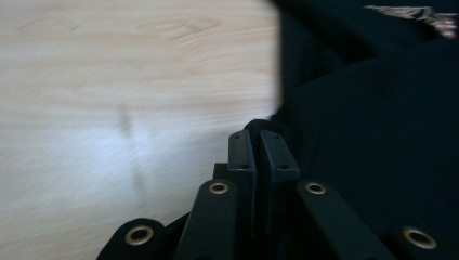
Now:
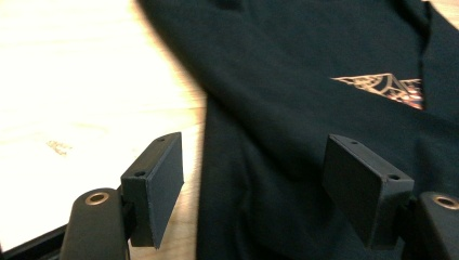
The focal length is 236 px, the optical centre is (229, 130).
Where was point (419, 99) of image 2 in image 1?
[452, 27]
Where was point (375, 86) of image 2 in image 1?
[412, 14]
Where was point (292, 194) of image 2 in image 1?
[340, 68]
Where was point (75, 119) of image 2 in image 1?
[200, 14]
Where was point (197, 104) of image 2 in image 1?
[273, 14]
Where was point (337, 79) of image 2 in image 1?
[378, 7]
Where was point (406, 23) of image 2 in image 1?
out of view
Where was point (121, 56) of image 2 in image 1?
out of view
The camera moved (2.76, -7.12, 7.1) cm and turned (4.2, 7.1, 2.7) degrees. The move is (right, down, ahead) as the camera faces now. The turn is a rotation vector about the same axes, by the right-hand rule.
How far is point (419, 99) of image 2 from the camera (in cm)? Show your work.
In image 1: (452, 27)
Lens distortion: small
Without the rotation = (452, 27) rotated by (-4.2, -7.1, -2.7) degrees = (393, 47)
Parallax in y = 47 - 99 = -52 px
Pixels from centre = 47 - 130 = -83 px
Depth = (focal length × move down - pixels from centre × move ahead) / parallax = (236 × (-7.12) - (-83) × 7.1) / (-52) = (-1680.32 - (-589.3)) / (-52) = -1091.02 / (-52) = 21.0 cm
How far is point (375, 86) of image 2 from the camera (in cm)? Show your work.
In image 1: (412, 14)
Lens distortion: small
Without the rotation = (412, 14) rotated by (-4.2, -7.1, -2.7) degrees = (360, 36)
Parallax in y = 36 - 86 = -50 px
Pixels from centre = 36 - 130 = -94 px
Depth = (focal length × move down - pixels from centre × move ahead) / parallax = (236 × (-7.12) - (-94) × 7.1) / (-50) = (-1680.32 - (-667.4)) / (-50) = -1012.92 / (-50) = 20.3 cm
